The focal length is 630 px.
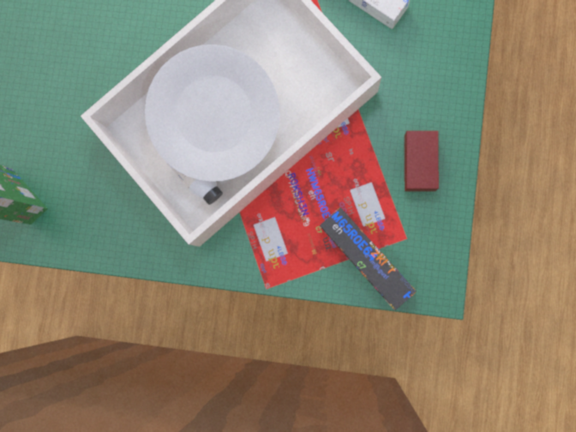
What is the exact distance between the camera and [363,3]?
1.008 metres

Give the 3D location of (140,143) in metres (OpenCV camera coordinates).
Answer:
(-0.241, -0.118, 1.038)

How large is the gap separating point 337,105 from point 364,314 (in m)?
1.029

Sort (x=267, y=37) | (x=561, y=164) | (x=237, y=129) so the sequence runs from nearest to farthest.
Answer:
1. (x=237, y=129)
2. (x=267, y=37)
3. (x=561, y=164)

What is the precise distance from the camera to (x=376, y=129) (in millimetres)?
1015

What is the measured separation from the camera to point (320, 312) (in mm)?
1930

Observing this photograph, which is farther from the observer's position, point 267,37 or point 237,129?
point 267,37

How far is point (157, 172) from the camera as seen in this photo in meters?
1.032

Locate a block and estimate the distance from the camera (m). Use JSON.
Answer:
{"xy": [421, 160], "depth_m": 0.971}

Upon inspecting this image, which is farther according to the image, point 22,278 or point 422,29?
point 22,278

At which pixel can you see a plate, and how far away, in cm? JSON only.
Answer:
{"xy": [212, 112], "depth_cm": 97.3}

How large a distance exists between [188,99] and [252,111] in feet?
0.329

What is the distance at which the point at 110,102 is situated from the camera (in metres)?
0.983

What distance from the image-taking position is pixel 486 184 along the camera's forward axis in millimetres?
1930

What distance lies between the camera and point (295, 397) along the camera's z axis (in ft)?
4.651

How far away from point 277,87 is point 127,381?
2.403 feet

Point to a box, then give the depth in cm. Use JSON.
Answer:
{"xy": [368, 259], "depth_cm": 96.0}

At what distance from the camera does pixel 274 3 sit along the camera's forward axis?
41.14 inches

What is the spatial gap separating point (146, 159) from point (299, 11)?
13.60 inches

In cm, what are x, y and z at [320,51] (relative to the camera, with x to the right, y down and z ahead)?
(5.2, -26.7, 103.1)
